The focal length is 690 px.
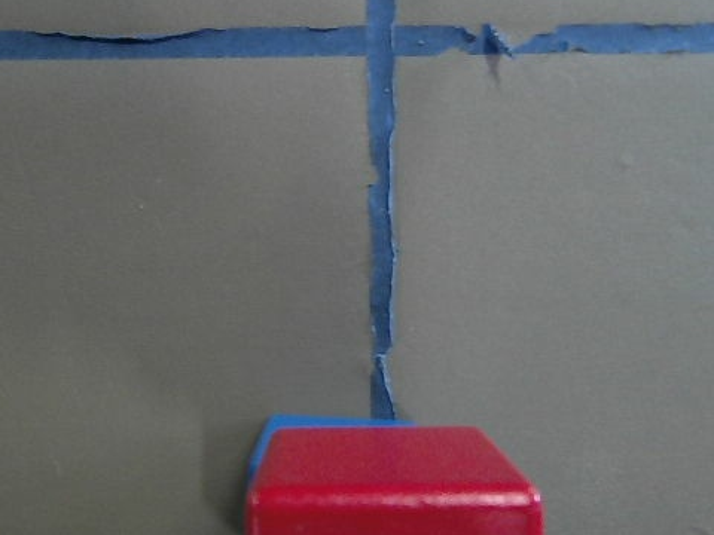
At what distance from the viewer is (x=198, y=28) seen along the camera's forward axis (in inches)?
9.01

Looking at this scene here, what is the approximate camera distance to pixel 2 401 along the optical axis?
9.19 inches

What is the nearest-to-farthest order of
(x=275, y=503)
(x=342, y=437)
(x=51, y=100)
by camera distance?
(x=275, y=503) → (x=342, y=437) → (x=51, y=100)

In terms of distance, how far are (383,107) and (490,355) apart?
9.2cm

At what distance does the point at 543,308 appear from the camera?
0.237 meters

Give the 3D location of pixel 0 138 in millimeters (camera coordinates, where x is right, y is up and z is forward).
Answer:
(-120, 43, 229)

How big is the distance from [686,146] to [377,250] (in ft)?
0.361

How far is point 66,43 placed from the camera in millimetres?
228

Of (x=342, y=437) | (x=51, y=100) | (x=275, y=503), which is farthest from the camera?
(x=51, y=100)

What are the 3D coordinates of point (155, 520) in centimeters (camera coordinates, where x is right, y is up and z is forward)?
(-6.9, -8.7, 23.7)

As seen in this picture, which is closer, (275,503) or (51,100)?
(275,503)

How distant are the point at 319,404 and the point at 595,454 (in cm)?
9.6

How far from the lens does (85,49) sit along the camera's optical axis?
0.749ft

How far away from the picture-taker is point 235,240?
233 millimetres

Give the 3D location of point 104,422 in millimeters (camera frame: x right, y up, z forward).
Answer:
(-86, -53, 235)

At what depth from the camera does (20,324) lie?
0.232 m

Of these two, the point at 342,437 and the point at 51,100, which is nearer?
the point at 342,437

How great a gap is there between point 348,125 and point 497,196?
56 millimetres

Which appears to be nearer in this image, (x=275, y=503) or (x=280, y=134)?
(x=275, y=503)

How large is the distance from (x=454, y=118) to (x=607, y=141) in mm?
52

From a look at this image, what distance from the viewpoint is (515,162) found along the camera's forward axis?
23.4 centimetres

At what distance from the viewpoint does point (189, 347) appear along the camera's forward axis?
234 mm

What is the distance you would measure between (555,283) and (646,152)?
5.4 cm
